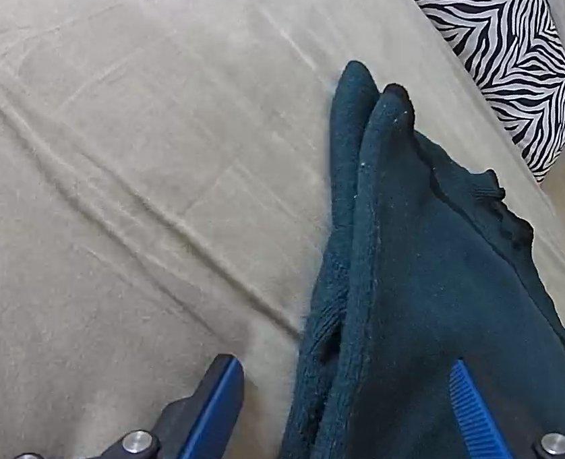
> How far away from the viewer does the spot at (199, 56) sit, in cm? Answer in a sentence.
Along the camera's viewing axis, the spot at (199, 56) is 15.2 cm out.
> Work out how much farther the spot at (361, 31) lies from the camera than the spot at (23, 58) does. (in cm) Answer in a sentence.
Along the optical axis, the spot at (361, 31) is offset behind the spot at (23, 58) by 20.5 cm.
> Estimate how far the spot at (199, 56) lies from the spot at (233, 79) in the physical scene. (in cm) Answer in a sentence.
A string stretched from the spot at (233, 79) to the spot at (199, 56) would measure 1.8 cm.
> The spot at (346, 48) closer than the spot at (535, 58)?
yes
> i need the depth for the spot at (274, 412)
(in cm) Answer in a sentence.
The distance between the lens and the spot at (274, 412) is 11.5 cm.
> Let me know the depth of the spot at (233, 79). (in cm) Answer in a sentence.
The distance between the camera and the spot at (233, 79) comes out to 16.2 cm.
> Measure the spot at (274, 412) to the spot at (361, 31), straight line. (in cm) Answer in a sentence.
The vector from the spot at (274, 412) to the spot at (361, 31) has a length of 29.2 cm.
